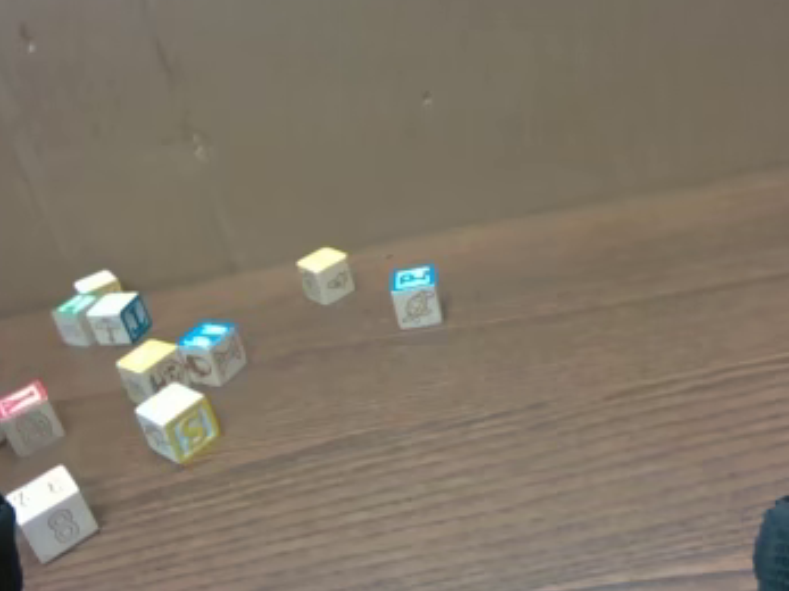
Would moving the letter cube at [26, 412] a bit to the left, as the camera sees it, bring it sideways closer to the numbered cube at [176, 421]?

no

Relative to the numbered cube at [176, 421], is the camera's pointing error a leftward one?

no

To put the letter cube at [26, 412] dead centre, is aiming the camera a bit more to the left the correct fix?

yes

